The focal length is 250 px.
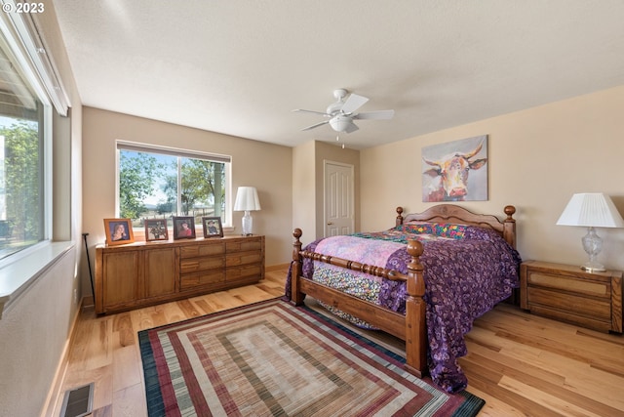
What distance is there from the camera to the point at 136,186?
11.4 ft

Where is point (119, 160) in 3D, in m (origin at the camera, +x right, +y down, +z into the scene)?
(-2.53, -0.63, 3.36)

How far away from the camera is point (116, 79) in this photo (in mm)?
2424

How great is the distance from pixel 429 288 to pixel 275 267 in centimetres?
329

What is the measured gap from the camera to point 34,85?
1.61 metres

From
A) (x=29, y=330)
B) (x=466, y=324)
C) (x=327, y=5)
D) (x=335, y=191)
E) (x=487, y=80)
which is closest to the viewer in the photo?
(x=29, y=330)

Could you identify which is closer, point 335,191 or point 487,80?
point 487,80

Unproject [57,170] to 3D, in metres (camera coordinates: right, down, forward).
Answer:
(-2.10, -0.31, 2.10)

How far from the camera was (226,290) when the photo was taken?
143 inches

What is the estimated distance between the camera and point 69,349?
81.1 inches

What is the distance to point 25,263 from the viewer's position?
1288mm

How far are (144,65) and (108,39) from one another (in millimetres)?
342

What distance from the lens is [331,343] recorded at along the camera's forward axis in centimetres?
221

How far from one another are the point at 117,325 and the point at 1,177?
1988 mm

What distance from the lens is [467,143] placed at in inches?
145

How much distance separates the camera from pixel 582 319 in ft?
8.20

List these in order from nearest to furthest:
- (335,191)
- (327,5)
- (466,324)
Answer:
1. (327,5)
2. (466,324)
3. (335,191)

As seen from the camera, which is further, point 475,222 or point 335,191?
point 335,191

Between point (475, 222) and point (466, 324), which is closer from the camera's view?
point (466, 324)

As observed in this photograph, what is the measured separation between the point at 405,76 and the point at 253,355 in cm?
277

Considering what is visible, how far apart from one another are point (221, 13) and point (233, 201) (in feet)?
9.72

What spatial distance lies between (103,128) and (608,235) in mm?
5882

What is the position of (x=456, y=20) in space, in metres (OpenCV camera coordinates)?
(0.95, -1.24, 1.68)
